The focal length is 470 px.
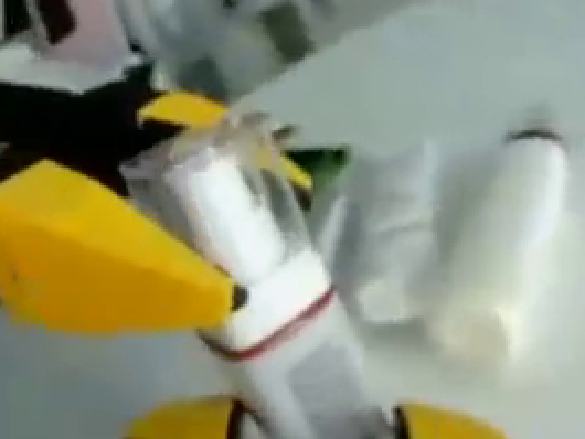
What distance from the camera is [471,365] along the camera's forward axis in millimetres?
173

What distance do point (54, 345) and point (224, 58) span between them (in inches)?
149.45

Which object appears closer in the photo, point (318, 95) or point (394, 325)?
point (394, 325)

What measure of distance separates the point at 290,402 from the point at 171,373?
0.162 metres

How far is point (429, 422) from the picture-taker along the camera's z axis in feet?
0.317

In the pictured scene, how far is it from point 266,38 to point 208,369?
3.671m

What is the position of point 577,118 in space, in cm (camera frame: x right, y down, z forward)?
(21.0, -7.3, 29.5)

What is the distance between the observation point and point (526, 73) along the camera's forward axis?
0.399 meters

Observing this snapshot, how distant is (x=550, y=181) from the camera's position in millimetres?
193

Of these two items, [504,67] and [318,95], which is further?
[318,95]

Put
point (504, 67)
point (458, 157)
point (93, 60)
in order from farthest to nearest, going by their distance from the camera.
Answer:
point (93, 60) > point (504, 67) > point (458, 157)

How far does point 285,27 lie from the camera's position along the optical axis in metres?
3.426

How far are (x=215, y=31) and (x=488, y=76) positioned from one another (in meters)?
3.690

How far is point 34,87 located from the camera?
0.126 metres

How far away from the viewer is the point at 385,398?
17.9 centimetres

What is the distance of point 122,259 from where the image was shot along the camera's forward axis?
0.228ft

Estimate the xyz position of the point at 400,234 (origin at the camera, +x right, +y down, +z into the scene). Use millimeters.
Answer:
(50, 8, 215)
